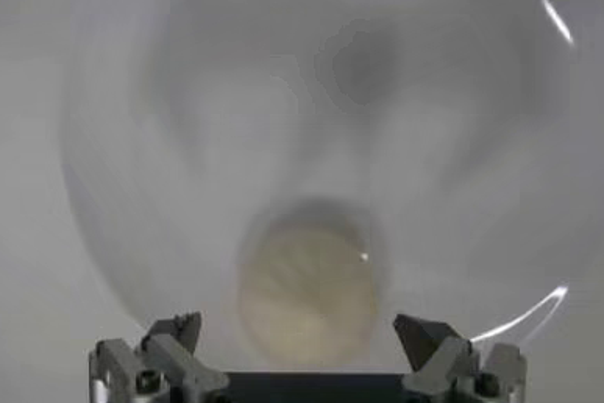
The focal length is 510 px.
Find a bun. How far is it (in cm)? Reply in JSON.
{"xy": [311, 294], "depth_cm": 30.9}
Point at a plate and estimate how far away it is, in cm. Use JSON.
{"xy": [426, 117], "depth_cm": 29.8}
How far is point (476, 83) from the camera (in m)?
0.295
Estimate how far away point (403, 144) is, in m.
0.301
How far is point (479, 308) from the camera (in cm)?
31.6
